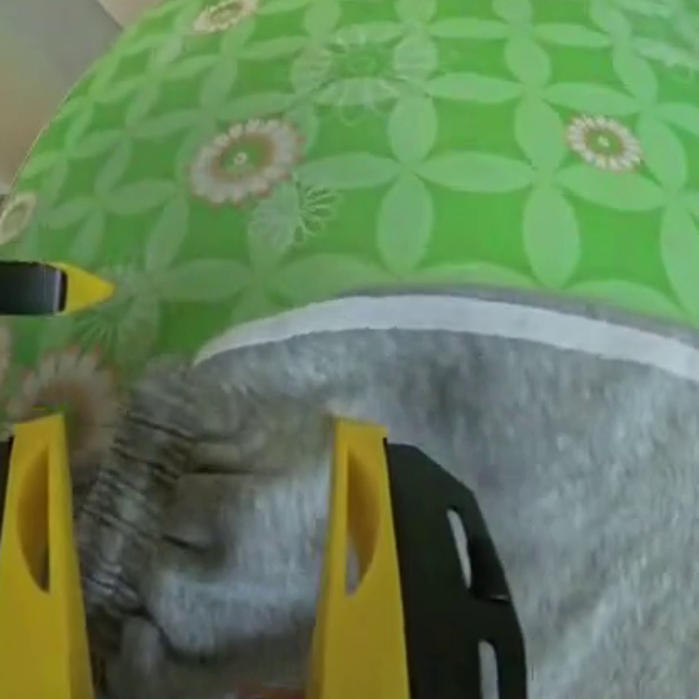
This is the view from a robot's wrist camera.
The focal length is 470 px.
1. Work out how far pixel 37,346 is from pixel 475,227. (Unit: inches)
12.2 inches
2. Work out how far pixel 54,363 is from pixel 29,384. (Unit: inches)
1.1 inches
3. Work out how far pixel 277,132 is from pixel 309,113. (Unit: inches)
1.0 inches
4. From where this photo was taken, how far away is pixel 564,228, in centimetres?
24.8 centimetres
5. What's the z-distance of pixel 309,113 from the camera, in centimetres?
33.2 centimetres
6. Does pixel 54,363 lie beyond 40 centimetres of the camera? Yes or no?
no
